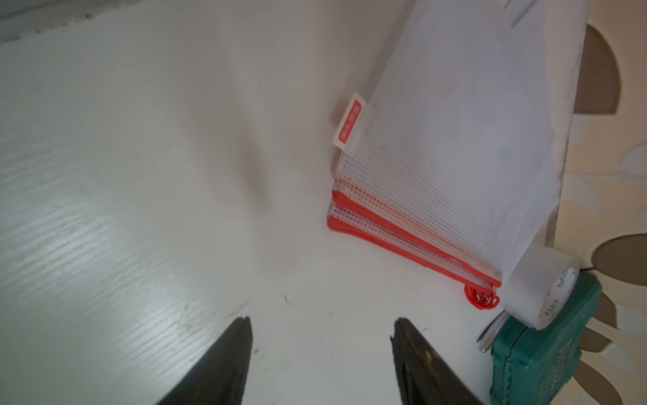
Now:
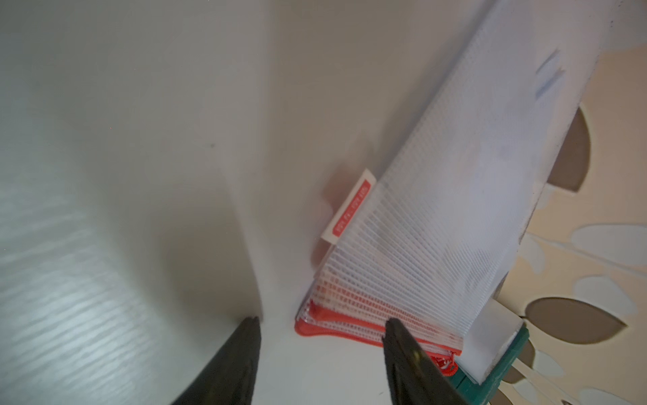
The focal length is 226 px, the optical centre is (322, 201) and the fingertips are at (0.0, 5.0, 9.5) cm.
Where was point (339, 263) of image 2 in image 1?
[348, 166]
